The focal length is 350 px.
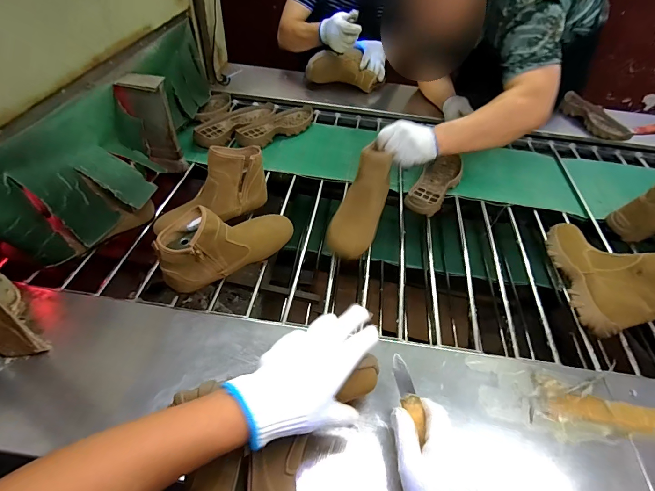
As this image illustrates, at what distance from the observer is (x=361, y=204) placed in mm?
727

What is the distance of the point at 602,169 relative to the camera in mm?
1020

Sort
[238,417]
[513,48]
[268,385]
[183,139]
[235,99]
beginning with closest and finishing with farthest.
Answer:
[238,417] → [268,385] → [513,48] → [183,139] → [235,99]

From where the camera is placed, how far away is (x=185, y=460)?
0.305 meters

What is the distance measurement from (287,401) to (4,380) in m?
0.425

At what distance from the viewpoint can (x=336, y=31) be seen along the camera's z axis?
1.049 metres

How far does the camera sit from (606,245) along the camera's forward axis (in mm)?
804

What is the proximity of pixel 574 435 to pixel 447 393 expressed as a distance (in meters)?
0.183

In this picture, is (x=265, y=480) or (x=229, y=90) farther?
(x=229, y=90)

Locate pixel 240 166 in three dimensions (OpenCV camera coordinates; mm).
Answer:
(-175, -160, 702)

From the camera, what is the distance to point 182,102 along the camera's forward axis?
0.952 meters

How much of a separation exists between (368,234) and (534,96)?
0.447 m

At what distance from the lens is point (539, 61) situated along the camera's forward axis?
2.424ft

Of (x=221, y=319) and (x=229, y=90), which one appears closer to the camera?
(x=221, y=319)

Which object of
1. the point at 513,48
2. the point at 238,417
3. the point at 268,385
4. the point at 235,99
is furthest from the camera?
the point at 235,99

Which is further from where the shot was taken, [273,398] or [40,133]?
[40,133]

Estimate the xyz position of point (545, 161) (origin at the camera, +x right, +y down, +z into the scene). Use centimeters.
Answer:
(65.7, -25.5, 104.8)

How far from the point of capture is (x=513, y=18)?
768 mm

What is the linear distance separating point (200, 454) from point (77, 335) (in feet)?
1.225

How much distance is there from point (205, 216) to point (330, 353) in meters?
0.313

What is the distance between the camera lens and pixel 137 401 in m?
0.490

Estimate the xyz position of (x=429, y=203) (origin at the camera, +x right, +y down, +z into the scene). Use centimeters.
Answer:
(24.9, -10.3, 84.6)

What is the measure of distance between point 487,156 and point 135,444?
3.488ft
